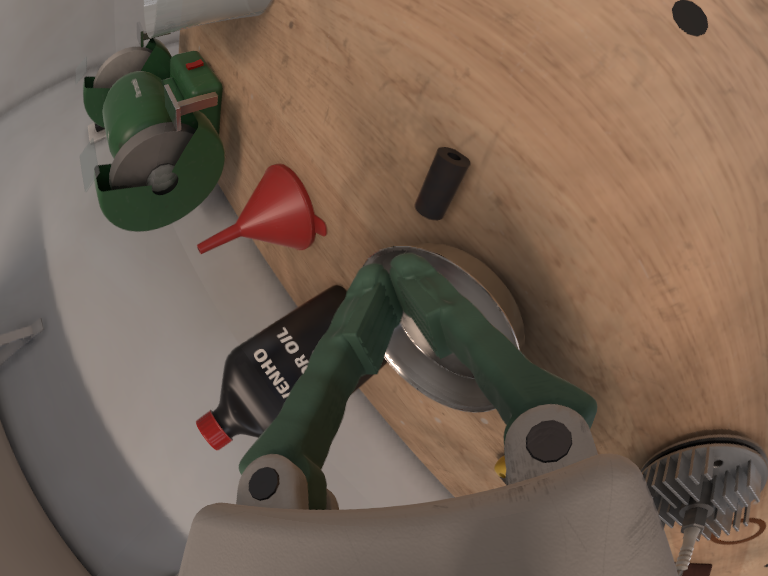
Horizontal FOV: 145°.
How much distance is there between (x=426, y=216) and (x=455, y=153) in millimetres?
46

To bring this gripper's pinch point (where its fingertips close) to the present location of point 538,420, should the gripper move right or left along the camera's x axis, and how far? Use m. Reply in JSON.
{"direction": "right", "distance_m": 0.026}

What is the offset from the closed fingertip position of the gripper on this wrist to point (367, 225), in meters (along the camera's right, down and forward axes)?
(-0.020, -0.055, 0.136)

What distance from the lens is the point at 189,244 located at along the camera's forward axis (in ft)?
1.533

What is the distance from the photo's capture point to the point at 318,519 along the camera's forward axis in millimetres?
39

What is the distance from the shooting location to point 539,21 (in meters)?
0.096

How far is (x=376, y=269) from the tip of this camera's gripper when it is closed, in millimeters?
18

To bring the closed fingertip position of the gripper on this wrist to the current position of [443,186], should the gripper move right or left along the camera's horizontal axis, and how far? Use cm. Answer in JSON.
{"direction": "right", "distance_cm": 3.0}

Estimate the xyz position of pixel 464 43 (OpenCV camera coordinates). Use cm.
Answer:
(4.6, -13.9, 13.0)

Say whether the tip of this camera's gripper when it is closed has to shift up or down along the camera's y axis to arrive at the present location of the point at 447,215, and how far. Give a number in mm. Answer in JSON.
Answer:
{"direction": "up", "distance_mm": 49}

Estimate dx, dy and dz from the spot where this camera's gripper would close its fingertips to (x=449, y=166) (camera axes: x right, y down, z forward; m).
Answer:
(0.032, -0.069, 0.027)

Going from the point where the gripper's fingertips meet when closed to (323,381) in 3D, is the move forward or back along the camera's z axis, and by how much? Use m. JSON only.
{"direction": "back", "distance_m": 0.047}

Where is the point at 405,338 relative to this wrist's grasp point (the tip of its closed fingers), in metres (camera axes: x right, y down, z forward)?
(0.015, 0.050, 0.154)

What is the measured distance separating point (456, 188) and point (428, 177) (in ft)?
0.061

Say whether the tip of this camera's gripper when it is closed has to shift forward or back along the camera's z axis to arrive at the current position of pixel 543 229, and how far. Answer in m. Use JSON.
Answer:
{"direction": "forward", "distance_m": 0.025}

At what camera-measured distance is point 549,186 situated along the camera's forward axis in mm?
145

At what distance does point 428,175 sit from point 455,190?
1.9cm

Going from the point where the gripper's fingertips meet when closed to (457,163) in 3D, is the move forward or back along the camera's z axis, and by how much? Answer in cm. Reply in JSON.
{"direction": "forward", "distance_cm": 2.7}

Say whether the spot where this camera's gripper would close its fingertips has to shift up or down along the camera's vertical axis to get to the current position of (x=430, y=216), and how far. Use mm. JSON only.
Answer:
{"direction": "up", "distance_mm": 45}

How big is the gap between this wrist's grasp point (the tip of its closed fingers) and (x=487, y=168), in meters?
0.096
